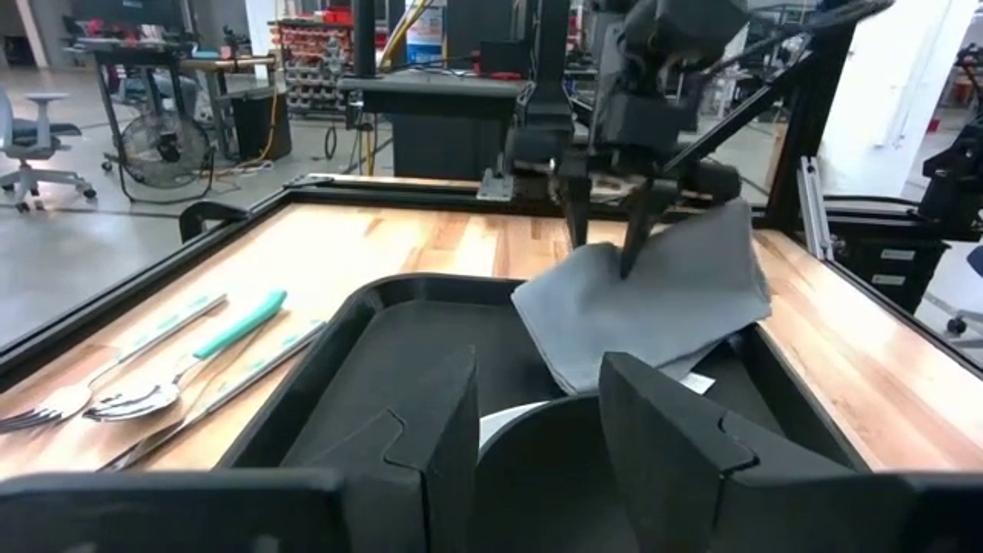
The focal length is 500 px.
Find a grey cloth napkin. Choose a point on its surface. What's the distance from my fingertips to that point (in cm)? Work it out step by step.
Where the fingertips would meet: pixel (542, 368), depth ≈ 11.0 cm
Grey cloth napkin: pixel (645, 300), depth ≈ 40.6 cm
Ahead = object depth - fingertip depth = 40.6 - 11.0 = 29.6 cm
Right of the fingertips ≈ 11.2 cm
Down from the fingertips ≈ -0.4 cm
Total distance = √(ahead² + right² + down²) = √(29.6² + 11.2² + (-0.4)²) = 31.7 cm
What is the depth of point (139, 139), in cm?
323.2
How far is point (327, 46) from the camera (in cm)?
487.2
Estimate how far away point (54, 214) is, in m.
2.836
